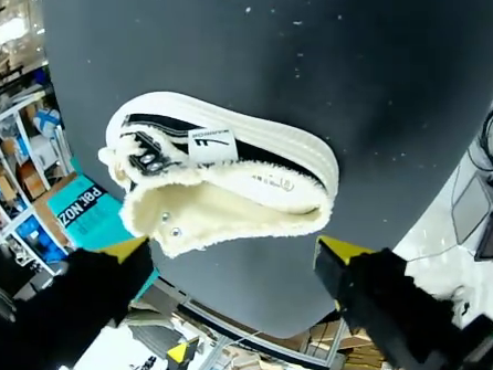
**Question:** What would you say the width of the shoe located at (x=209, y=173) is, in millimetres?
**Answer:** 123

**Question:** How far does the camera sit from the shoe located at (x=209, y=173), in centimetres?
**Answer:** 15.2

